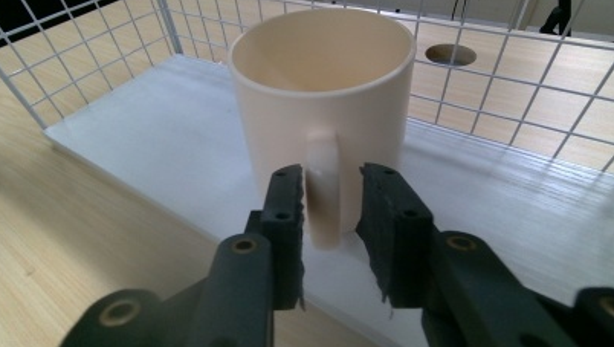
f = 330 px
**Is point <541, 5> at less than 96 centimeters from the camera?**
No.

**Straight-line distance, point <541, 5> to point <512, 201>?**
About 157.0 centimeters.

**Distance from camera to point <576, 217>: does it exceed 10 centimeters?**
Yes.

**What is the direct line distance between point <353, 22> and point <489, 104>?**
About 16.5 centimeters.

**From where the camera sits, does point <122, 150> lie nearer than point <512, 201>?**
No.

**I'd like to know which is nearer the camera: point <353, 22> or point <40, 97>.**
Point <353, 22>.

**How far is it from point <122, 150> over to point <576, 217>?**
About 29.6 centimeters.

